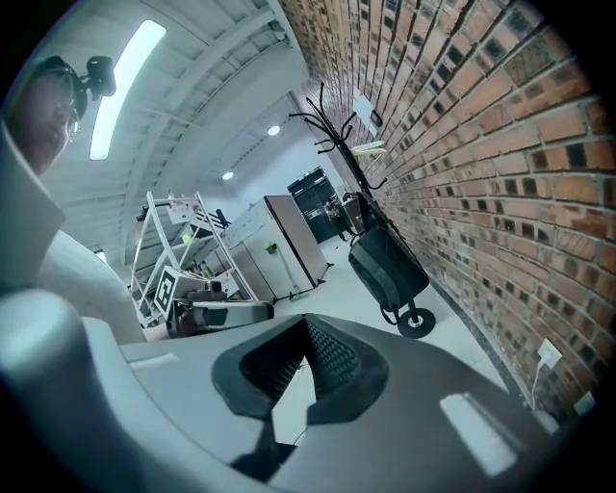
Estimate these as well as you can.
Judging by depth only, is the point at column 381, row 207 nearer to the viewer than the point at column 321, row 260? yes
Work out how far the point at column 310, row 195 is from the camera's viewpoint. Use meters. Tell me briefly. About 6.0 meters from the camera.
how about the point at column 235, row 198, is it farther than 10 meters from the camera no
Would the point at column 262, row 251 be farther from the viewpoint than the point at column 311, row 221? no
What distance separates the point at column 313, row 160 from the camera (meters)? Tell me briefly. 5.6 meters, roughly.
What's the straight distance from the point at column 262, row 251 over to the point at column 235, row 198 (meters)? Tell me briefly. approx 5.1 meters
